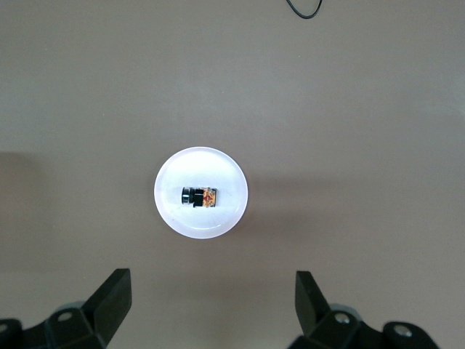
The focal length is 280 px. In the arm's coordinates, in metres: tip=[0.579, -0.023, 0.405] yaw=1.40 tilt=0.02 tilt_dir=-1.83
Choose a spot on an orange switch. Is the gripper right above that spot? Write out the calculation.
Orange switch: pixel (198, 195)
Spot straight below the gripper: (231, 183)
Error right in the picture ≈ -0.064 m
Error up in the picture ≈ -0.020 m
Picture right, in the arm's axes = (cos(yaw), sin(yaw)) = (cos(1.40), sin(1.40)) = (0.170, 0.985)
Picture up, in the arm's axes = (-sin(yaw), cos(yaw)) = (-0.985, 0.170)
Move = error right · picture right + error up · picture up = -0.064 · (0.170, 0.985) + (-0.020) · (-0.985, 0.170) = (0.009, -0.066) m
New position = tip + move = (0.579, -0.023) + (0.009, -0.066) = (0.588, -0.089) m
Distance to move = √(0.009² + (-0.066)²) = 0.067 m
Lined up (within 0.02 m)? 0.067 ≥ 0.02, so no
